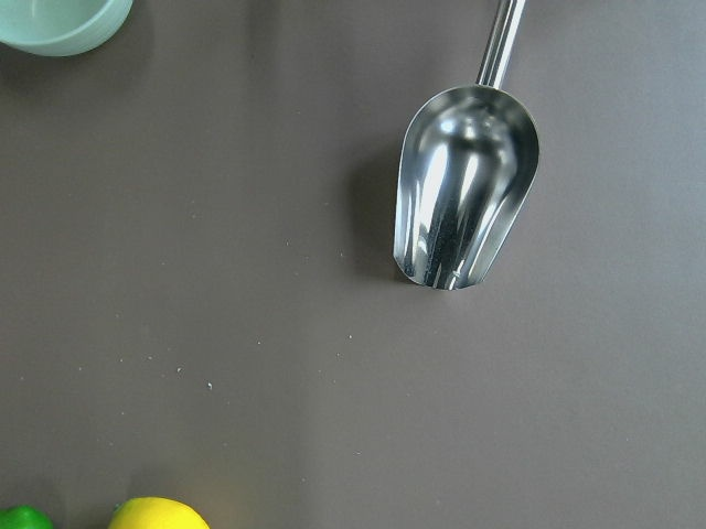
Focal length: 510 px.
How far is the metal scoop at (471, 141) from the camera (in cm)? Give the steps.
Real span ≈ 17.0 cm
Endpoints: (451, 289), (484, 54)
Apparent span = sqrt((484 - 451)^2 + (289 - 54)^2) = 237 px
Distance = focal length * real span / apparent span = 510 * 17.0 / 237 = 36.6 cm
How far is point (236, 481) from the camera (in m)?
0.381
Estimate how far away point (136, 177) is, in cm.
40.6
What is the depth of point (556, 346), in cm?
38.4
